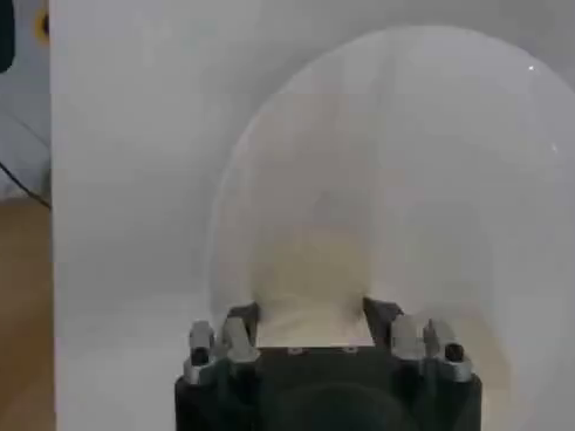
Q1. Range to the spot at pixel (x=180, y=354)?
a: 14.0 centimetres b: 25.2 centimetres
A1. b

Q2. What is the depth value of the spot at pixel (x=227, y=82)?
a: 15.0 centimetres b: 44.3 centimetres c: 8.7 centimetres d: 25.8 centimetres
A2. d

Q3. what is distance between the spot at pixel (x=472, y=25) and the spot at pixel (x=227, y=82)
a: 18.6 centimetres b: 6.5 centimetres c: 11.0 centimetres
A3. a

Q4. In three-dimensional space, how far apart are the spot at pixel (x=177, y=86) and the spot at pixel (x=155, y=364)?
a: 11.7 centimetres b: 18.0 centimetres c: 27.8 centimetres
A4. b

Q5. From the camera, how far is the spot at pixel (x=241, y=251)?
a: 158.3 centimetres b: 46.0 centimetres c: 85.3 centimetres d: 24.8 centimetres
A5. d

